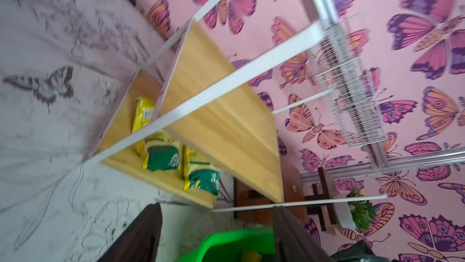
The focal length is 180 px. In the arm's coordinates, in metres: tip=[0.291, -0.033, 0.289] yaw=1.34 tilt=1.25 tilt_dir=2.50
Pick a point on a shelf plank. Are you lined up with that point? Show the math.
Shelf plank: at (230, 129)
Where the gripper would land if lowered vertically: (57, 230)
Gap right in the image ≈ 0.116 m
Gap up in the image ≈ 0.121 m
Image right, in the arm's axes = (cos(yaw), sin(yaw)) = (cos(1.34), sin(1.34)) = (0.229, 0.973)
Image up, in the arm's axes = (-sin(yaw), cos(yaw)) = (-0.973, 0.229)
Move = gap right × image right + gap up × image up = 0.116 × (0.229, 0.973) + 0.121 × (-0.973, 0.229) = (-0.091, 0.141) m
Target = tip + move = (0.291, -0.033) + (-0.091, 0.141) = (0.200, 0.108) m
Distance to move = √((-0.091)² + 0.141²) = 0.168 m
Lined up (within 0.02 m)? 0.168 ≥ 0.02, so no
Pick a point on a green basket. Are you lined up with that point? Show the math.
Green basket: at (217, 254)
Where the gripper would land if lowered vertically: (57, 230)
Gap right in the image ≈ 0.327 m
Gap up in the image ≈ -0.035 m
Image right, in the arm's axes = (cos(yaw), sin(yaw)) = (cos(1.34), sin(1.34)) = (0.229, 0.973)
Image up, in the arm's axes = (-sin(yaw), cos(yaw)) = (-0.973, 0.229)
Move = gap right × image right + gap up × image up = 0.327 × (0.229, 0.973) + (-0.035) × (-0.973, 0.229) = (0.109, 0.310) m
Target = tip + move = (0.291, -0.033) + (0.109, 0.310) = (0.400, 0.277) m
Distance to move = √(0.109² + 0.310²) = 0.329 m
Lined up (within 0.02 m)? 0.329 ≥ 0.02, so no
